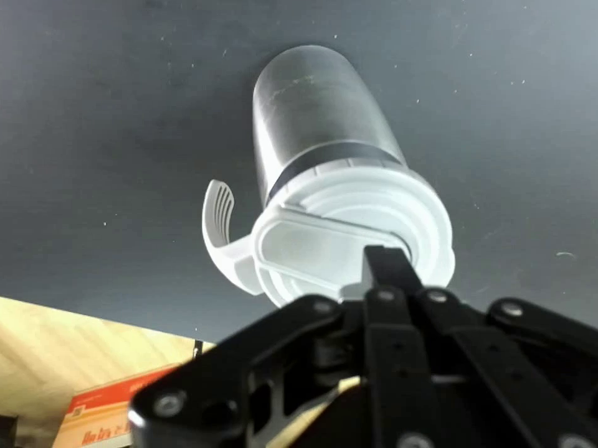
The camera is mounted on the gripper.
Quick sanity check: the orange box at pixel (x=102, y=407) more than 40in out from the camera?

yes

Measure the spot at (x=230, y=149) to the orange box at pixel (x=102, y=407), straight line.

56.1in

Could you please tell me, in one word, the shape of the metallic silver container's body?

Cylindrical

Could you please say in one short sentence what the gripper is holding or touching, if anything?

The gripper appears to be at the edge of the container's white lid, but I can't tell for sure whether it is touching it.

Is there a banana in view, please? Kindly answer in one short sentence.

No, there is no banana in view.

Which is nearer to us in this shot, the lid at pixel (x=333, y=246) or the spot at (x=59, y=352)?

the lid at pixel (x=333, y=246)

